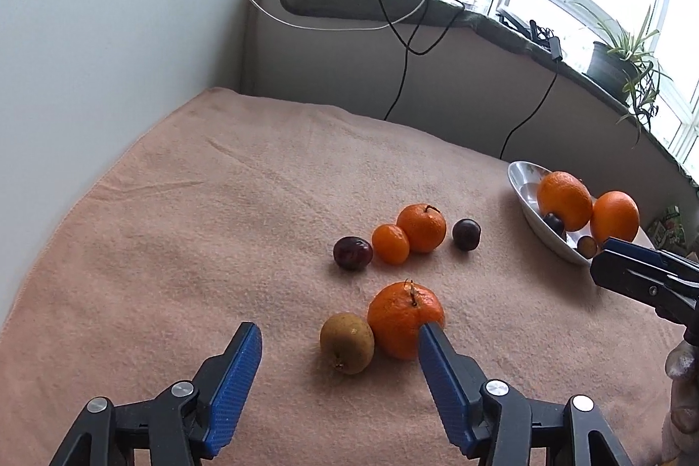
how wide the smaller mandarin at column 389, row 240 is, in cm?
2.9
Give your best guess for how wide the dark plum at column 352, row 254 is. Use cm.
2.5
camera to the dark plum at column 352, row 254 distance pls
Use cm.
19.0
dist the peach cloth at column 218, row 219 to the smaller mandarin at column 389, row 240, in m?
0.118
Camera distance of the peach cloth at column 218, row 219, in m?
0.204
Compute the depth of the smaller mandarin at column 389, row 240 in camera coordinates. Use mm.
206
